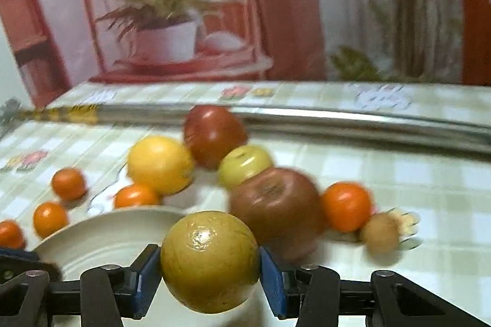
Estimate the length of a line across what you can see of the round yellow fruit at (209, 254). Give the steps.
Real size ≈ 4.0 cm
Endpoints: (209, 211), (209, 313)
Apparent size = 313 − 211 = 102 px
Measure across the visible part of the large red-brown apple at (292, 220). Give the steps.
Real size ≈ 6.0 cm
Endpoints: (252, 176), (315, 245)
Apparent size = √((315 − 252)² + (245 − 176)²) = 93 px
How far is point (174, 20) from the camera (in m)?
0.68
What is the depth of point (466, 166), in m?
0.25
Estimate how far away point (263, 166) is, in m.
0.27
